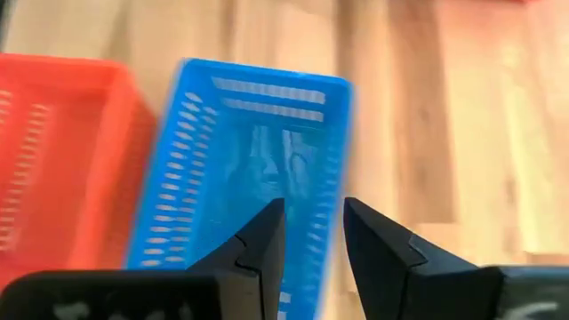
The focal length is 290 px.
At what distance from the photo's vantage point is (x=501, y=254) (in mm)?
207

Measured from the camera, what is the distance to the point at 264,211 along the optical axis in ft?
0.300

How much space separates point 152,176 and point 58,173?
4.60 inches

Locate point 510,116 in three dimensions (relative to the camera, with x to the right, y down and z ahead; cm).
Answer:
(17.5, -3.5, 22.5)

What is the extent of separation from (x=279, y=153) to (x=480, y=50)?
0.613ft

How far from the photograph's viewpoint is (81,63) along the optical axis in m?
0.195

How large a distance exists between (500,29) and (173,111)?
0.882 ft

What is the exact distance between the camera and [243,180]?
0.751 feet

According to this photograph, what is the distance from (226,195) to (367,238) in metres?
0.163

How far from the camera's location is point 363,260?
8.4cm

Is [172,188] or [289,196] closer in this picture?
[172,188]

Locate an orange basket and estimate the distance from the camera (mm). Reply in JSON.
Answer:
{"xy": [53, 152], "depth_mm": 236}

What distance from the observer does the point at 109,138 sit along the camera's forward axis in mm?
190

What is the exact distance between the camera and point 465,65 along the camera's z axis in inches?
9.24

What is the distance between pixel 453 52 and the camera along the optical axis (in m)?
0.237

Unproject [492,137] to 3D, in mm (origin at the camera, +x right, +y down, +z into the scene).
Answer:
(159, -18, 223)

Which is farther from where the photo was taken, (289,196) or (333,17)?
(333,17)
